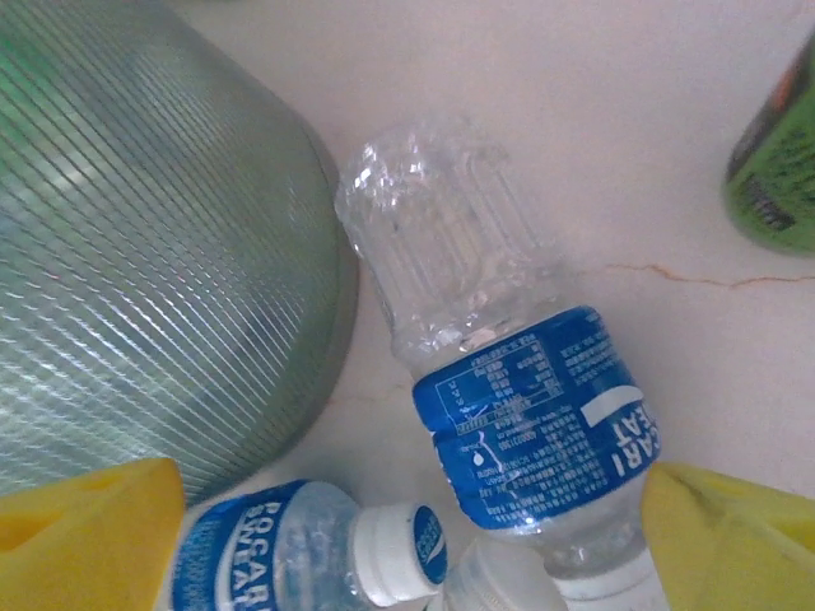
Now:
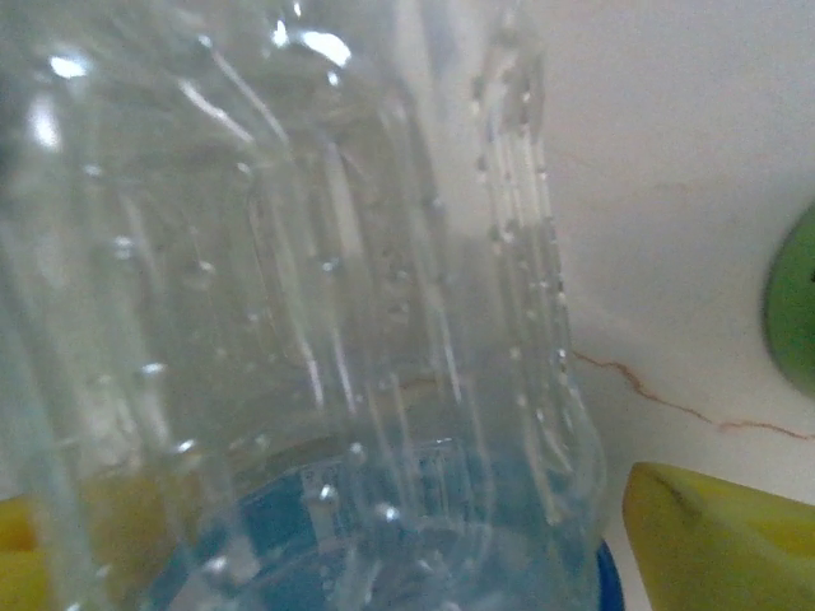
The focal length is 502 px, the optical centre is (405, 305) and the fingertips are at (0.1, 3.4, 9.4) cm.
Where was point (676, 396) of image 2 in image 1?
[695, 274]
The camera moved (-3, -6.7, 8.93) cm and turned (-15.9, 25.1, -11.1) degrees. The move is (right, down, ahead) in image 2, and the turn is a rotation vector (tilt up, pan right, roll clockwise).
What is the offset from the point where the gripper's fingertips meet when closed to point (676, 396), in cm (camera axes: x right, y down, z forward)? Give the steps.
Same point in image 1: (695, 274)
Lens distortion: small
Corrected for the turn = (695, 274) rotated by (15.9, -25.1, 11.1) degrees = (467, 173)
Shift in y = 173 - 396 = -223 px
Pixels from centre = 173 - 305 = -132 px
Depth = (focal length * move down - pixels from centre * move ahead) / shift = (502 * (-6.7) - (-132) * 8.93) / (-223) = (-3363.4 - (-1178.76)) / (-223) = -2184.64 / (-223) = 9.8 cm
Right of the camera = (x - centre x) * depth / focal length = (676 - 405) * 9.8 / 502 = 5.3 cm
Down from the camera = (y - centre y) * depth / focal length = (396 - 305) * 9.8 / 502 = 1.8 cm
Offset = (right, down, depth) - fingertips = (5.3, 1.8, 9.8) - (0.1, 3.4, 9.4) = (5.2, -1.6, 0.4) cm
Between the fingers? no
